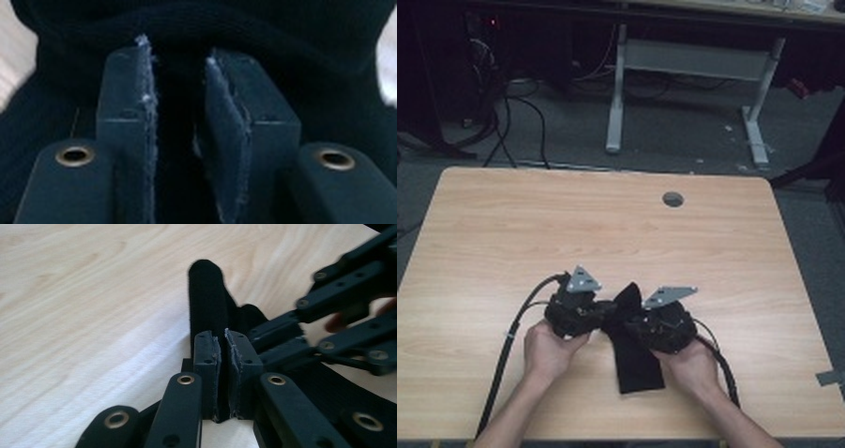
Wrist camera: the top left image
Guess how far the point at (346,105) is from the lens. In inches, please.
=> About 4.1 inches.
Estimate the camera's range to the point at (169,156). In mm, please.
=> About 98 millimeters.
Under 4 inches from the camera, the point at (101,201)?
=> Yes.
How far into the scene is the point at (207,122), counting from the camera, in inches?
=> About 3.6 inches.
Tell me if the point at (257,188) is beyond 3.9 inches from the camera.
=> No.
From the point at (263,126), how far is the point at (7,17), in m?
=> About 0.097 meters.
